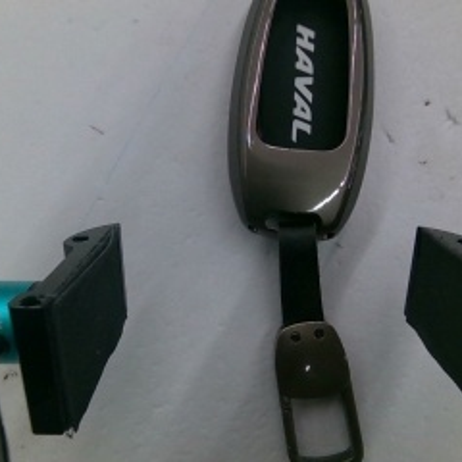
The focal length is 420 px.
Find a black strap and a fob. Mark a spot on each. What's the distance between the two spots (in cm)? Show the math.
Black strap: pixel (297, 230), depth ≈ 11.5 cm
Fob: pixel (303, 77), depth ≈ 11.9 cm
Gap across the image ≈ 4.4 cm
Depth gap = 11.9 − 11.5 = 0.4 cm
Total distance = √(gap across the image² + depth gap²) = √(4.4² + 0.4²) = 4.4 cm
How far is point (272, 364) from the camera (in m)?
0.126
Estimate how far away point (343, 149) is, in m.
0.114
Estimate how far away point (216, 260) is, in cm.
13.1
